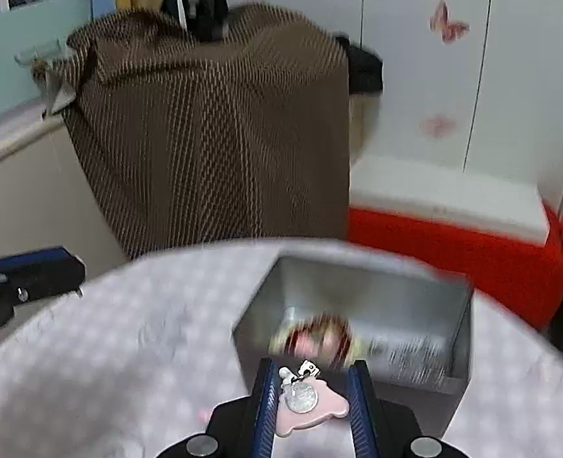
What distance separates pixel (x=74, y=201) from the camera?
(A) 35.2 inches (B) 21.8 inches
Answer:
A
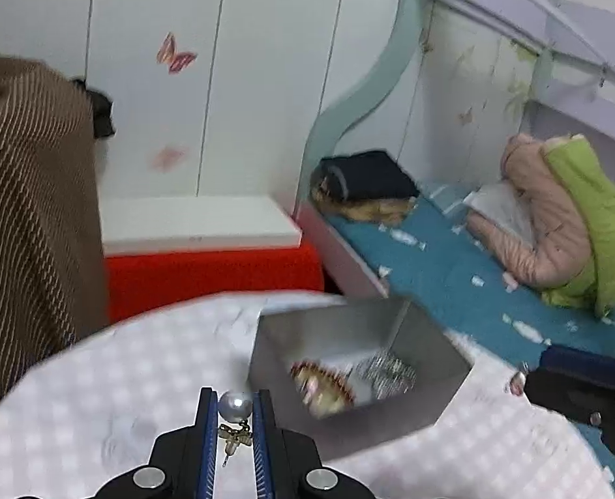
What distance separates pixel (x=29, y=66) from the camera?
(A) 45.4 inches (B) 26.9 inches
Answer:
B
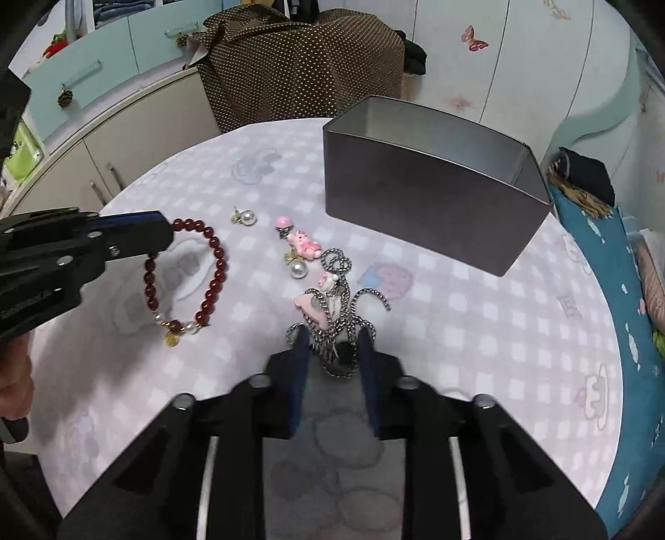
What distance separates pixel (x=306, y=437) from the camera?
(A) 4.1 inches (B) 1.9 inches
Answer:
A
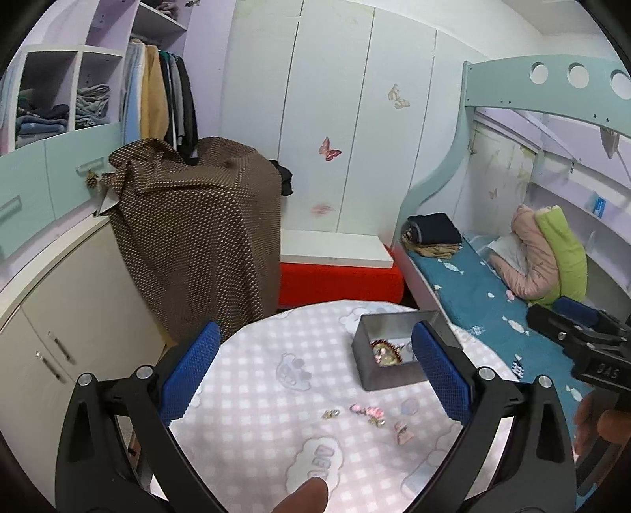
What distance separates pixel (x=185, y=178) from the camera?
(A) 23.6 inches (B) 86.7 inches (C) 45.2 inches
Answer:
A
